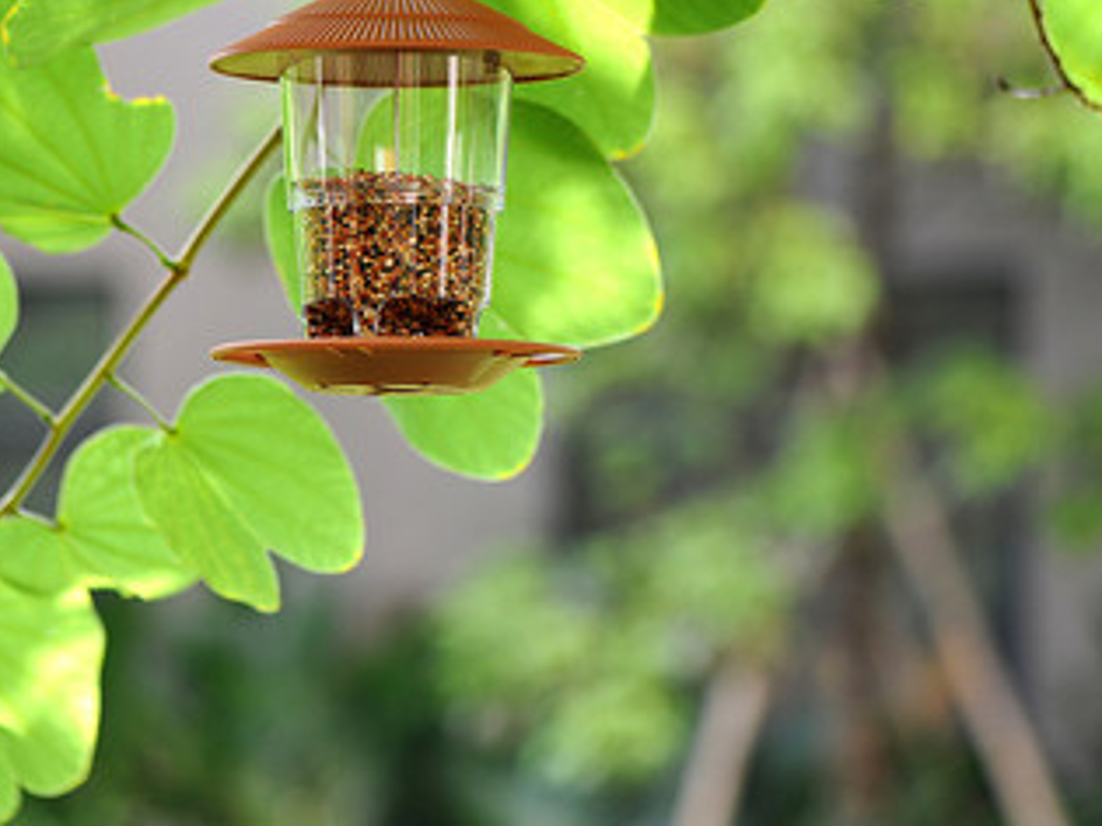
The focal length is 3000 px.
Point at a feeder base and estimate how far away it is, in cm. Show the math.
Location: (393, 362)
Edges: (211, 355), (578, 355)
Size in the image = 578 - 211 = 367 px
Real size ≈ 16.7 cm
Depth = focal length * real size / size in the image = 3000 * 16.7 / 367 = 136.5 cm
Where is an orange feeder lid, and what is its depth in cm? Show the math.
Location: (393, 29)
Edges: (211, 61), (582, 57)
Size in the image = sqrt((582 - 211)^2 + (61 - 57)^2) = 371 px
Real size ≈ 16.6 cm
Depth = focal length * real size / size in the image = 3000 * 16.6 / 371 = 134.2 cm
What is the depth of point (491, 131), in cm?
148.7
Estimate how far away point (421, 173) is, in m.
1.537
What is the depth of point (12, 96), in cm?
141.0
